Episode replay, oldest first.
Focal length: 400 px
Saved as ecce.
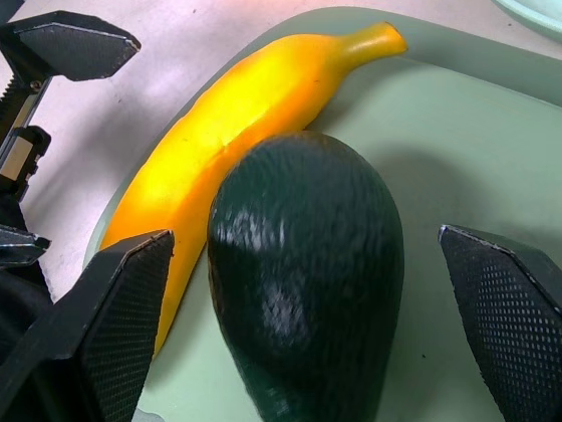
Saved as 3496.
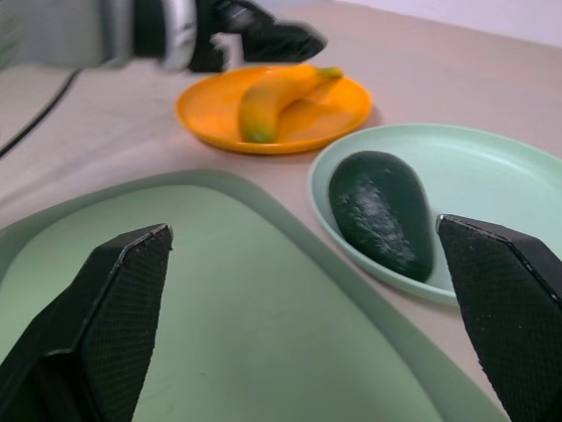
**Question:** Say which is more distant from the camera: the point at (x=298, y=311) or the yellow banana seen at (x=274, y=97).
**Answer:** The more distant is the yellow banana seen at (x=274, y=97).

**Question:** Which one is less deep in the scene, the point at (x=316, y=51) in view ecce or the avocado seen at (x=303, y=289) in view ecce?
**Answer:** The avocado seen at (x=303, y=289) in view ecce sits closer.

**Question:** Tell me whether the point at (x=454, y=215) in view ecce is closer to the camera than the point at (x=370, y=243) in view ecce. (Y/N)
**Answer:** N

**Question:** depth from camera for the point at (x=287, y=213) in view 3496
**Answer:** Looks like 11 in.

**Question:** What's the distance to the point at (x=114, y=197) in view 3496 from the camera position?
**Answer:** Somewhere near 12 in.

